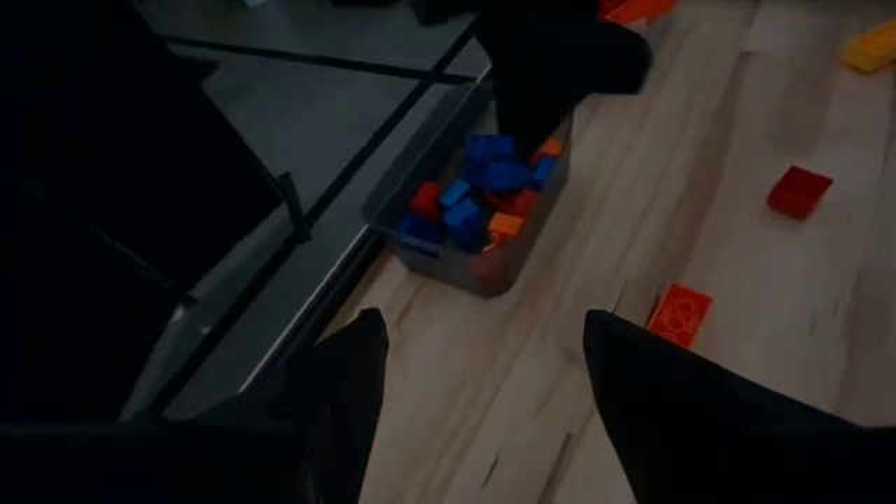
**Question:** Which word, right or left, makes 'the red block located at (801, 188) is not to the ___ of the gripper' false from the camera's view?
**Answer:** Right.

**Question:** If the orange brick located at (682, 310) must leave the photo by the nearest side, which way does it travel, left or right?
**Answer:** Right.

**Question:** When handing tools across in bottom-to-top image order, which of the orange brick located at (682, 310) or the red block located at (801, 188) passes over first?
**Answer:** The orange brick.

